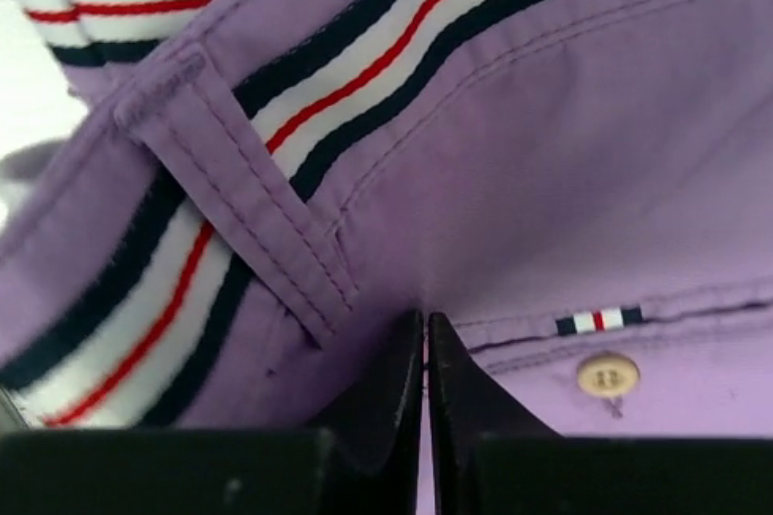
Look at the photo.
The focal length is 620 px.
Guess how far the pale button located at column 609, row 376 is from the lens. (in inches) approx. 6.2 in
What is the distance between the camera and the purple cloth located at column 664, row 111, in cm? approx. 12.9 cm
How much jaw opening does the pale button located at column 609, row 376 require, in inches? approx. 0.6 in
